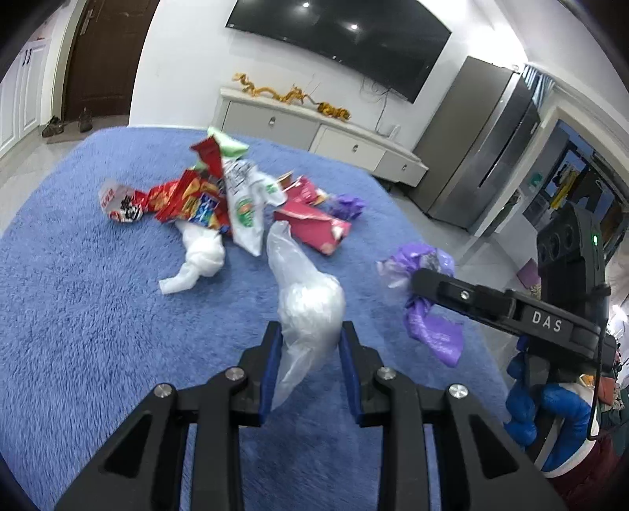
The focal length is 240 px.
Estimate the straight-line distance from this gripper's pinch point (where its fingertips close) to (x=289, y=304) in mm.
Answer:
31

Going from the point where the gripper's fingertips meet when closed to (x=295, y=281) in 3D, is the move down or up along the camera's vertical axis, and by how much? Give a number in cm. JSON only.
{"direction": "up", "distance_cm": 2.7}

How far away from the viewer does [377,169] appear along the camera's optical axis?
5.868 feet

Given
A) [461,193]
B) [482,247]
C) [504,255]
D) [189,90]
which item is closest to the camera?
[189,90]

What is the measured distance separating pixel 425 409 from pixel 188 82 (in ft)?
5.626

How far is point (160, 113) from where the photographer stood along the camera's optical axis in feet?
3.606

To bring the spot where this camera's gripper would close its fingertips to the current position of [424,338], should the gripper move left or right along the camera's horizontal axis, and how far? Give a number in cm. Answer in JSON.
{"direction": "right", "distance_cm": 7.7}

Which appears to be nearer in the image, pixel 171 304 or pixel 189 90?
pixel 171 304

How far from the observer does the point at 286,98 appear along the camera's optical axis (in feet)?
4.172

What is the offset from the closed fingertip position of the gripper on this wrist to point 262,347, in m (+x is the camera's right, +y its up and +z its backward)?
(-0.020, 0.000, 0.037)

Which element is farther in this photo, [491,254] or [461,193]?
[491,254]

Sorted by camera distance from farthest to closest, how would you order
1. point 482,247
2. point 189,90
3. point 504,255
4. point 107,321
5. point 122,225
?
point 504,255, point 482,247, point 189,90, point 122,225, point 107,321

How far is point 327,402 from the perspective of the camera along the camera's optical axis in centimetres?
14.1

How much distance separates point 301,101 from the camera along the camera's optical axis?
133.2 centimetres

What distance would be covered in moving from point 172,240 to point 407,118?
7.515ft

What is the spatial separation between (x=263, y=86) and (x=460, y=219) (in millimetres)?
2261

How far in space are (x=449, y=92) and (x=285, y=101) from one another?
1645 millimetres

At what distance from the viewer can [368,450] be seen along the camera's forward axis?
0.402ft

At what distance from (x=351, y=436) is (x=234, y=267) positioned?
0.155 metres

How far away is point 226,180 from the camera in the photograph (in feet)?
0.588

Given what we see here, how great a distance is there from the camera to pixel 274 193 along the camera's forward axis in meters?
0.203

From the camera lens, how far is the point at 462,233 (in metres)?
2.307

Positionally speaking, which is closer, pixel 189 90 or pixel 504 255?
pixel 189 90

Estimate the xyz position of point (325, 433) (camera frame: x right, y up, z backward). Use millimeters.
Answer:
(9, -107, -125)

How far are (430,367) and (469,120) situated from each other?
7.452 ft

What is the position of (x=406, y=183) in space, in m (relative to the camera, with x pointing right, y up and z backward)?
(0.881, 0.747, -2.009)

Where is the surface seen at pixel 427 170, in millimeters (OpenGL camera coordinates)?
(1094, 887, -1961)
